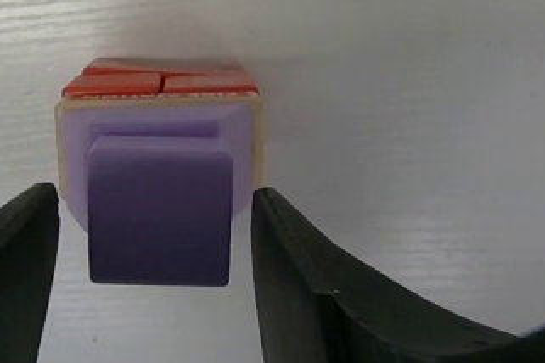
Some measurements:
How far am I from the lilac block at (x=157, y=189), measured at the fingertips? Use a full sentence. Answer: From the fingertips, the distance to the lilac block at (x=157, y=189) comes to 8 mm.
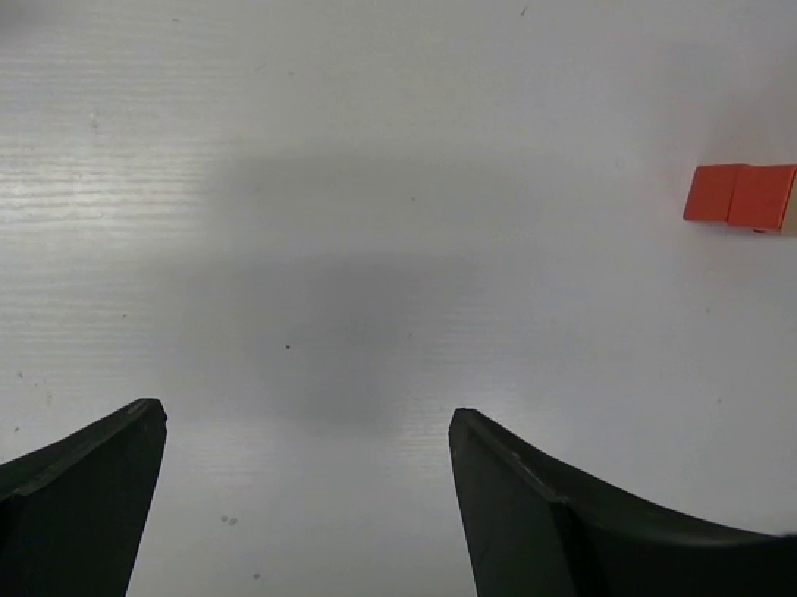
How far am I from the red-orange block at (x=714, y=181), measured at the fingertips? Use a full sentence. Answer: From the fingertips, the distance to the red-orange block at (x=714, y=181) comes to 286 mm.
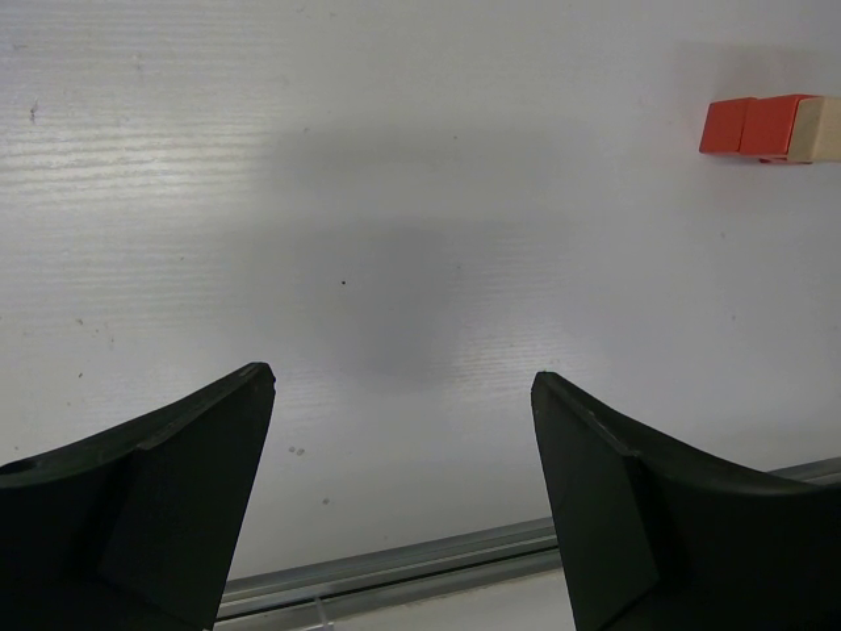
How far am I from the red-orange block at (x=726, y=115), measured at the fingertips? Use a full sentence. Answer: From the fingertips, the distance to the red-orange block at (x=726, y=115) comes to 278 mm.
